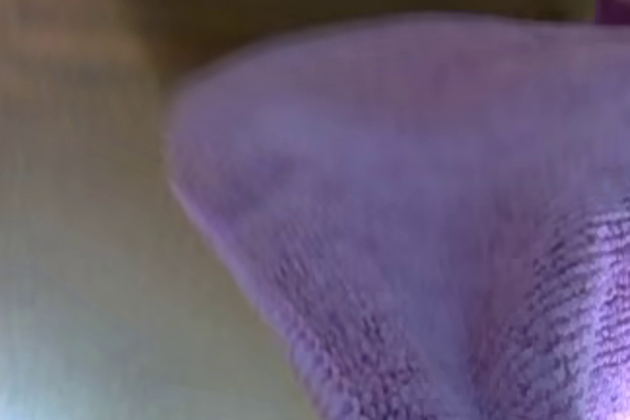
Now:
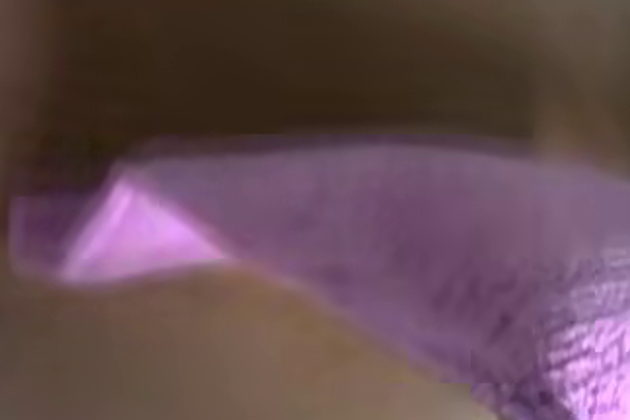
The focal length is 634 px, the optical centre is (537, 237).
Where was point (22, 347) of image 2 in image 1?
[145, 109]
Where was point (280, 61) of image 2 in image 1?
out of view
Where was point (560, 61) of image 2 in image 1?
out of view
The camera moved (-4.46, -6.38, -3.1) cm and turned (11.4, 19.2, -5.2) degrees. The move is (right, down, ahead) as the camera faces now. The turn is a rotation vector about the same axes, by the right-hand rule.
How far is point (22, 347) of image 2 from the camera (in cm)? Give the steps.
Match in image 1: (145, 109)
Lens distortion: too large to triangulate
Depth ~ 22.4 cm
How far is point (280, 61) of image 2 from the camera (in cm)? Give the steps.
Match in image 1: out of view, so can't triangulate
Depth ~ 30.0 cm
